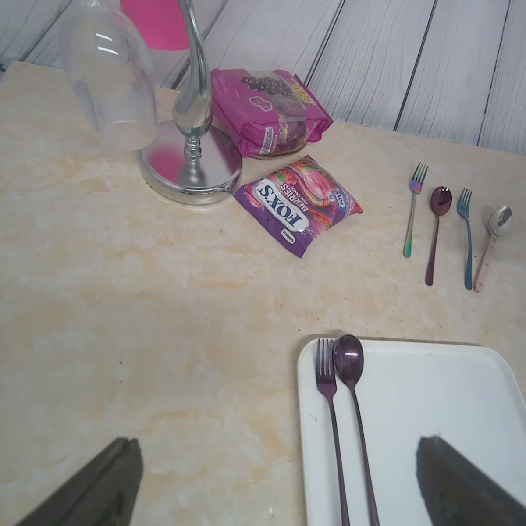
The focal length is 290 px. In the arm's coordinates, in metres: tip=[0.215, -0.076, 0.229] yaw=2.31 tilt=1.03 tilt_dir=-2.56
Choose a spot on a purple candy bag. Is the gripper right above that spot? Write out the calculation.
Purple candy bag: at (272, 115)
Spot straight below the gripper: (208, 452)
Gap right in the image ≈ 0.047 m
Gap up in the image ≈ 0.383 m
Image right, in the arm's axes = (cos(yaw), sin(yaw)) = (cos(2.31), sin(2.31)) = (-0.674, 0.739)
Image up, in the arm's axes = (-sin(yaw), cos(yaw)) = (-0.739, -0.674)
Move = gap right × image right + gap up × image up = 0.047 × (-0.674, 0.739) + 0.383 × (-0.739, -0.674) = (-0.315, -0.223) m
Target = tip + move = (0.215, -0.076) + (-0.315, -0.223) = (-0.100, -0.299) m
Distance to move = √((-0.315)² + (-0.223)²) = 0.386 m
Lined up (within 0.02 m)? 0.386 ≥ 0.02, so no
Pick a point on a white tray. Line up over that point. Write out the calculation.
White tray: at (430, 389)
Spot straight below the gripper: (208, 452)
Gap right in the image ≈ 0.260 m
Gap up in the image ≈ 0.062 m
Image right, in the arm's axes = (cos(yaw), sin(yaw)) = (cos(2.31), sin(2.31)) = (-0.674, 0.739)
Image up, in the arm's axes = (-sin(yaw), cos(yaw)) = (-0.739, -0.674)
Move = gap right × image right + gap up × image up = 0.260 × (-0.674, 0.739) + 0.062 × (-0.739, -0.674) = (-0.221, 0.150) m
Target = tip + move = (0.215, -0.076) + (-0.221, 0.150) = (-0.006, 0.074) m
Distance to move = √((-0.221)² + 0.150²) = 0.267 m
Lined up already (within 0.02 m)? 0.267 ≥ 0.02, so no
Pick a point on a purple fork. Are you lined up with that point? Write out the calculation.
Purple fork: at (325, 367)
Spot straight below the gripper: (208, 452)
Gap right in the image ≈ 0.121 m
Gap up in the image ≈ 0.076 m
Image right, in the arm's axes = (cos(yaw), sin(yaw)) = (cos(2.31), sin(2.31)) = (-0.674, 0.739)
Image up, in the arm's axes = (-sin(yaw), cos(yaw)) = (-0.739, -0.674)
Move = gap right × image right + gap up × image up = 0.121 × (-0.674, 0.739) + 0.076 × (-0.739, -0.674) = (-0.138, 0.038) m
Target = tip + move = (0.215, -0.076) + (-0.138, 0.038) = (0.077, -0.038) m
Distance to move = √((-0.138)² + 0.038²) = 0.143 m
Lined up (within 0.02 m)? 0.143 ≥ 0.02, so no
